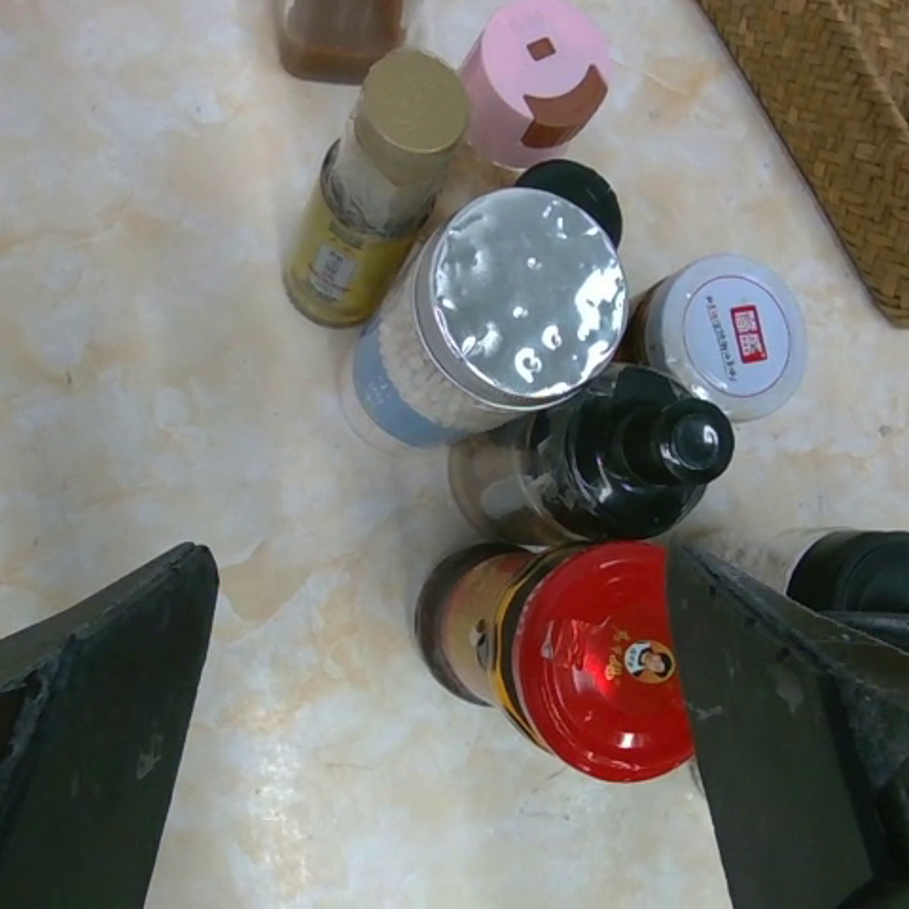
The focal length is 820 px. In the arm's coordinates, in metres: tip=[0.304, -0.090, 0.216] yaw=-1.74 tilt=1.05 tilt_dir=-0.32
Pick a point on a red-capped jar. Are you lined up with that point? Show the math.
Red-capped jar: pixel (542, 625)
Going straight down, the gripper lands at: (314, 576)
Gap right in the image ≈ 0.046 m
Gap up in the image ≈ -0.014 m
Image right, in the arm's axes = (cos(yaw), sin(yaw)) = (cos(-1.74), sin(-1.74)) = (-0.168, -0.986)
Image up, in the arm's axes = (-sin(yaw), cos(yaw)) = (0.986, -0.168)
Move = gap right × image right + gap up × image up = 0.046 × (-0.168, -0.986) + (-0.014) × (0.986, -0.168) = (-0.022, -0.043) m
Target = tip + move = (0.304, -0.090) + (-0.022, -0.043) = (0.282, -0.133) m
Distance to move = √((-0.022)² + (-0.043)²) = 0.048 m
Lined up (within 0.02 m)? 0.048 ≥ 0.02, so no
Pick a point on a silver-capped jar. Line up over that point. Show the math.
Silver-capped jar: pixel (491, 332)
Going straight down, the gripper lands at: (314, 576)
Gap right in the image ≈ 0.026 m
Gap up in the image ≈ 0.060 m
Image right, in the arm's axes = (cos(yaw), sin(yaw)) = (cos(-1.74), sin(-1.74)) = (-0.168, -0.986)
Image up, in the arm's axes = (-sin(yaw), cos(yaw)) = (0.986, -0.168)
Move = gap right × image right + gap up × image up = 0.026 × (-0.168, -0.986) + 0.060 × (0.986, -0.168) = (0.055, -0.036) m
Target = tip + move = (0.304, -0.090) + (0.055, -0.036) = (0.359, -0.126) m
Distance to move = √(0.055² + (-0.036)²) = 0.066 m
Already lined up (within 0.02 m)? 0.066 ≥ 0.02, so no
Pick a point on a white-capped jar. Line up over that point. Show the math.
White-capped jar: pixel (714, 322)
Going straight down, the gripper lands at: (314, 576)
Gap right in the image ≈ 0.128 m
Gap up in the image ≈ 0.089 m
Image right, in the arm's axes = (cos(yaw), sin(yaw)) = (cos(-1.74), sin(-1.74)) = (-0.168, -0.986)
Image up, in the arm's axes = (-sin(yaw), cos(yaw)) = (0.986, -0.168)
Move = gap right × image right + gap up × image up = 0.128 × (-0.168, -0.986) + 0.089 × (0.986, -0.168) = (0.066, -0.141) m
Target = tip + move = (0.304, -0.090) + (0.066, -0.141) = (0.370, -0.231) m
Distance to move = √(0.066² + (-0.141)²) = 0.156 m
Already lined up (within 0.02 m)? 0.156 ≥ 0.02, so no
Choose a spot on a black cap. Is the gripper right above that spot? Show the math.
Black cap: pixel (570, 171)
Going straight down, the gripper lands at: (314, 576)
Gap right in the image ≈ 0.070 m
Gap up in the image ≈ 0.133 m
Image right, in the arm's axes = (cos(yaw), sin(yaw)) = (cos(-1.74), sin(-1.74)) = (-0.168, -0.986)
Image up, in the arm's axes = (-sin(yaw), cos(yaw)) = (0.986, -0.168)
Move = gap right × image right + gap up × image up = 0.070 × (-0.168, -0.986) + 0.133 × (0.986, -0.168) = (0.119, -0.091) m
Target = tip + move = (0.304, -0.090) + (0.119, -0.091) = (0.423, -0.181) m
Distance to move = √(0.119² + (-0.091)²) = 0.150 m
Lined up (within 0.02 m)? 0.150 ≥ 0.02, so no
